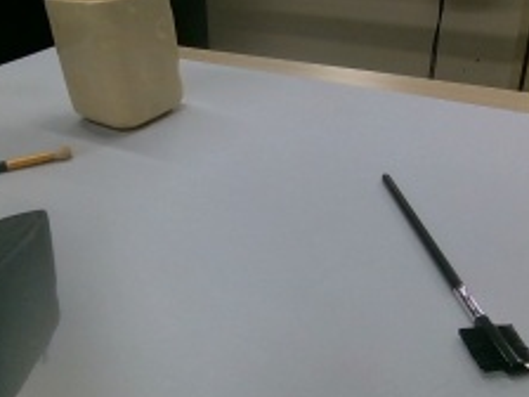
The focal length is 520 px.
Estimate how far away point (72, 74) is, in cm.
43.8
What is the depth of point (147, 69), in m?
0.428
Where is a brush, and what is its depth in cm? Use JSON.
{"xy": [499, 350], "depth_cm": 21.2}
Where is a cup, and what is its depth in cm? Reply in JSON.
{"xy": [109, 15], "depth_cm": 39.0}
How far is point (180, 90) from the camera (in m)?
0.465
